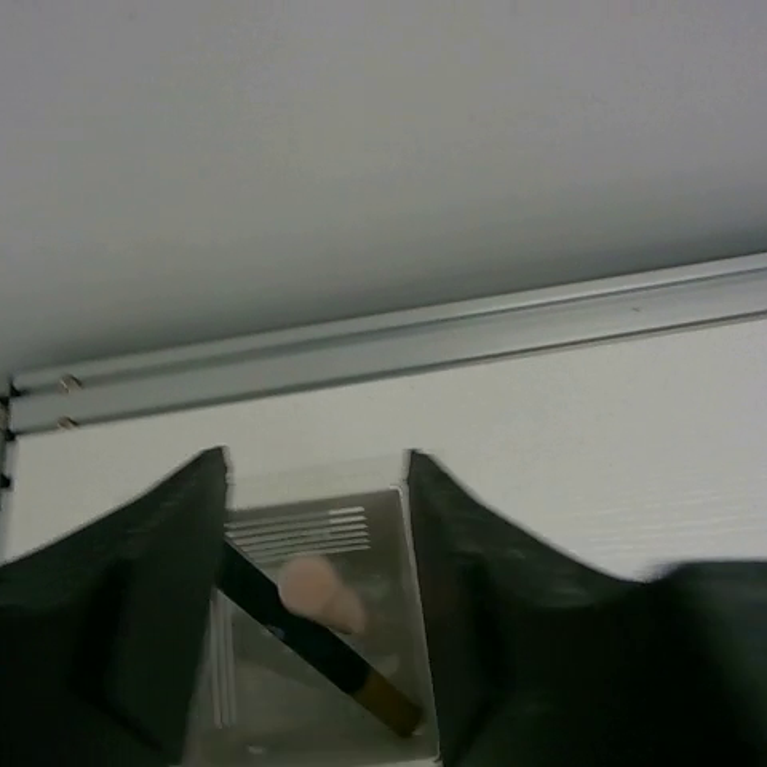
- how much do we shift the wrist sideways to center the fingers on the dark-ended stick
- left: 2.6cm
